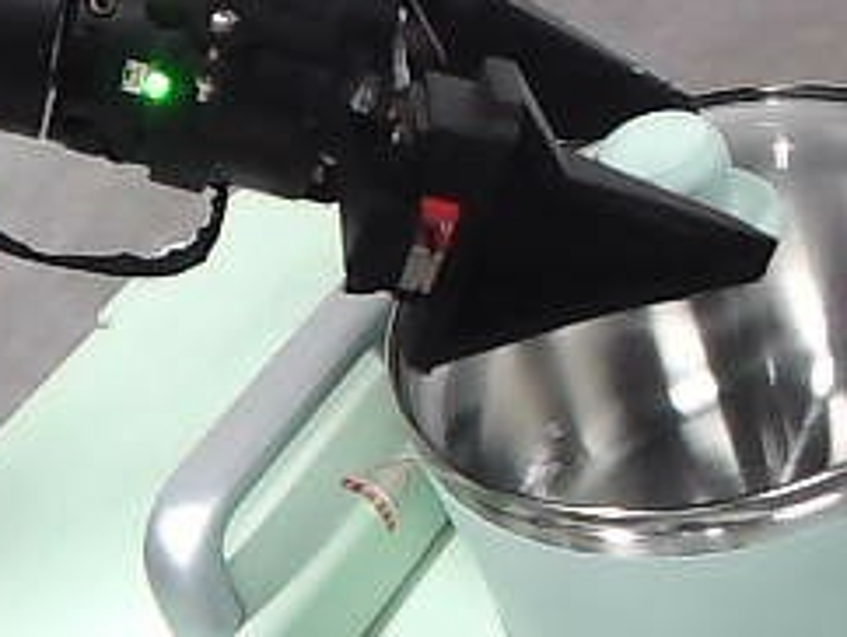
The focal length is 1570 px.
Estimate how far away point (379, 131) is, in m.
0.330
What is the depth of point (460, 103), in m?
0.329
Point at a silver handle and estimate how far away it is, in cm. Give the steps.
Location: (187, 537)
Edge pixels: (169, 624), (324, 298)
Size in the image = √((324 - 169)² + (624 - 298)²) = 361 px
Real size ≈ 10.6 cm
Depth = focal length · real size / size in the image = 1570 · 10.6 / 361 = 46.1 cm
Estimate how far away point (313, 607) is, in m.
0.446
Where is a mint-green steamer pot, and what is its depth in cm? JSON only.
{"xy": [761, 516], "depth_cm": 33.3}
